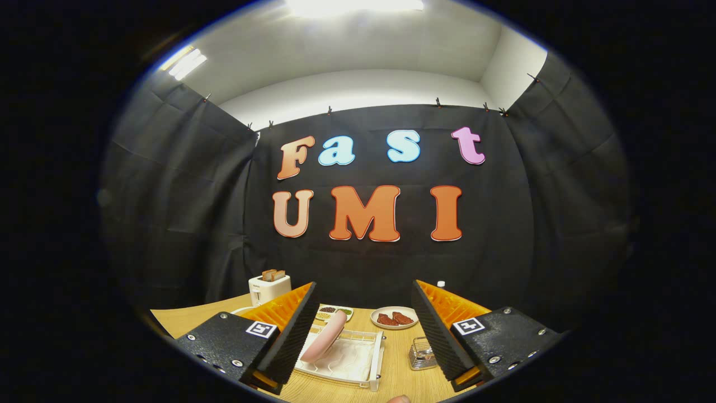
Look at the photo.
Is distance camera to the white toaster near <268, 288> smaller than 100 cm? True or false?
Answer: true
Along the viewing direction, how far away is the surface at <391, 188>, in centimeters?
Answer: 86.0 cm
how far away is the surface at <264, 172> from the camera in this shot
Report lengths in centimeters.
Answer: 105.6 cm
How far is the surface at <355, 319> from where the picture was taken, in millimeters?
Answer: 611 mm
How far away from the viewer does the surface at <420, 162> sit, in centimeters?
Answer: 85.7 cm
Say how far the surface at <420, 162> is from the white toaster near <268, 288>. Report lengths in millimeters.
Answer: 935 mm
